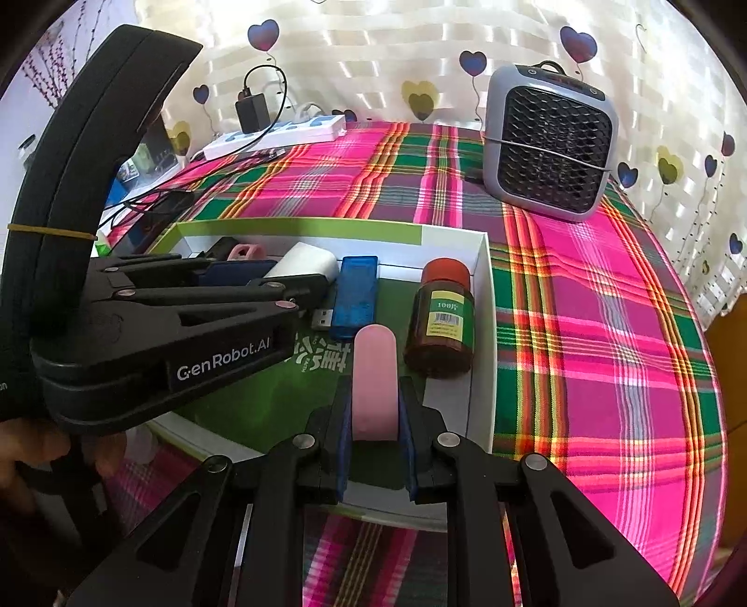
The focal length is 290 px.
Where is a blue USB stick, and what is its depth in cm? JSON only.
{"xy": [354, 313], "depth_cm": 14.4}
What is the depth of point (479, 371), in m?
0.12
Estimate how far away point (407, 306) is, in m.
0.16
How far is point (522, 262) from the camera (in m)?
0.18
